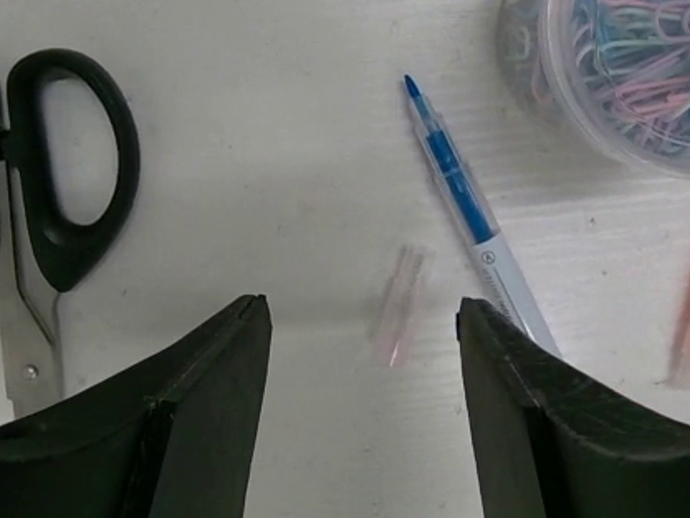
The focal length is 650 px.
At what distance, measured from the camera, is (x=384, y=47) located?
0.16m

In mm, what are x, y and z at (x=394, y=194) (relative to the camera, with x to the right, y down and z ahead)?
(13, -17, 170)

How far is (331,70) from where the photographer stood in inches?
6.38

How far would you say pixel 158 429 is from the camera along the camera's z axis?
3.18 inches

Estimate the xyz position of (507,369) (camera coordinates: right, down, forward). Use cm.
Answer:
(2.5, 1.7, 9.7)

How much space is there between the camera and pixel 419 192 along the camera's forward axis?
17.0cm

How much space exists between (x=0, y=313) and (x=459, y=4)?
0.15 metres

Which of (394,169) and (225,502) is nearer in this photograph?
(225,502)

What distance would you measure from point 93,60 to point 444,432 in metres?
0.14

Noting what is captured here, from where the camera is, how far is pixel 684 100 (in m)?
0.12

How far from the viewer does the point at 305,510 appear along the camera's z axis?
0.20 meters

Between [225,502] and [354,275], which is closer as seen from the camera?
[225,502]

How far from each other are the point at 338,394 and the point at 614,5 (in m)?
0.12

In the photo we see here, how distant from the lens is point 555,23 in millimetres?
113

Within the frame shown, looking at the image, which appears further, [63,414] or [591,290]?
[591,290]

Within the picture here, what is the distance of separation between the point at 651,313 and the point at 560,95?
0.09m

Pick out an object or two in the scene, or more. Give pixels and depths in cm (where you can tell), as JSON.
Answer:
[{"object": "black-handled scissors", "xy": [4, 189], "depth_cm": 17.0}, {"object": "small clear cap", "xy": [396, 303]}, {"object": "blue pen", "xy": [475, 215], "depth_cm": 16.5}]

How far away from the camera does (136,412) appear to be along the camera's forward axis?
0.08m
